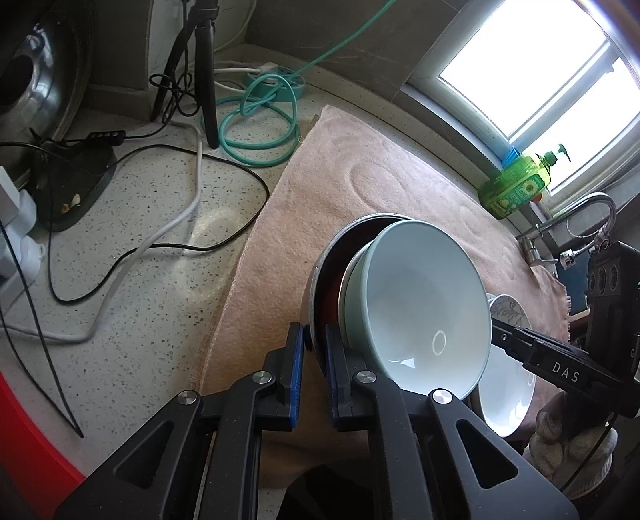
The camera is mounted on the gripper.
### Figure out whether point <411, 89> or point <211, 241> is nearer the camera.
point <211, 241>

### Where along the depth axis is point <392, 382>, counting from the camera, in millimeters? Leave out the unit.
75

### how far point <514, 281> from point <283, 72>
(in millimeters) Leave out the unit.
611

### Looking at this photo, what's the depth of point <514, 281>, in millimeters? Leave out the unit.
371

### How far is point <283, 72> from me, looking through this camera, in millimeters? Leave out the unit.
365

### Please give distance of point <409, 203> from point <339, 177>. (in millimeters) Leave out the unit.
107

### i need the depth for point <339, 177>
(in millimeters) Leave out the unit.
274

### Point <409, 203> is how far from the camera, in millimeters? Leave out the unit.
309

